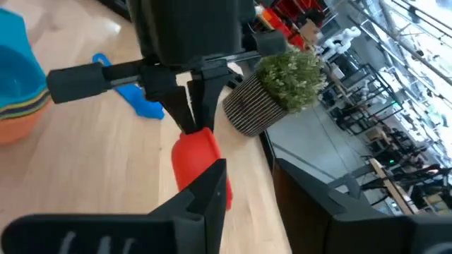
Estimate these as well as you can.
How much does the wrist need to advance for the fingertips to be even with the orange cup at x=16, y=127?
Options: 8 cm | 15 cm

8 cm

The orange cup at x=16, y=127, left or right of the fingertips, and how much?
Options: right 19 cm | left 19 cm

left 19 cm

